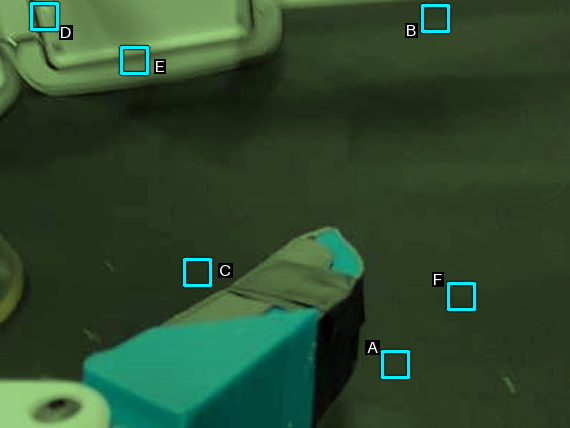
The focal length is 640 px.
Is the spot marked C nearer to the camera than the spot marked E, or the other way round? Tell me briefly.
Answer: The spot marked C, it seems.
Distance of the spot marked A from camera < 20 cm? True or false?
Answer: False.
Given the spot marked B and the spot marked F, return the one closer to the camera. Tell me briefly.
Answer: It looks like the spot marked F is nearer.
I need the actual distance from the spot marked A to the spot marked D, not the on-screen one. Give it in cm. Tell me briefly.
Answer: I'd say 47.1 cm.
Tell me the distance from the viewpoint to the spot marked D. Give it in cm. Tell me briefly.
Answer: Depth: 58.5 cm.
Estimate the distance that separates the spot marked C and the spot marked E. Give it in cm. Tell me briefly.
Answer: Estimated: 33.8 cm.
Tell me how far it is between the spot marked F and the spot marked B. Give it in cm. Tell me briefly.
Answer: My estimate is 48.5 cm.
